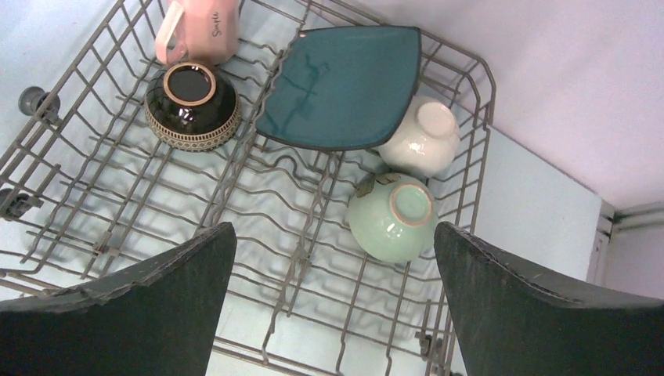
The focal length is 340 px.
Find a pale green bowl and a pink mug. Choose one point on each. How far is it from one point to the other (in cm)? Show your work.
Pale green bowl: pixel (393, 217), depth ≈ 38.6 cm
Pink mug: pixel (199, 19), depth ≈ 37.7 cm
Gap across the image ≈ 31.3 cm
Depth gap = 38.6 - 37.7 = 0.9 cm
Total distance = √(gap across the image² + depth gap²) = √(31.3² + 0.9²) = 31.3 cm
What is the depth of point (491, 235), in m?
0.488
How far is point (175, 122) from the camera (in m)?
0.369
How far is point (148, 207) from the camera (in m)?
0.384
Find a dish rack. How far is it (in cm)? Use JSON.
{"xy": [109, 196], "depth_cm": 37.9}
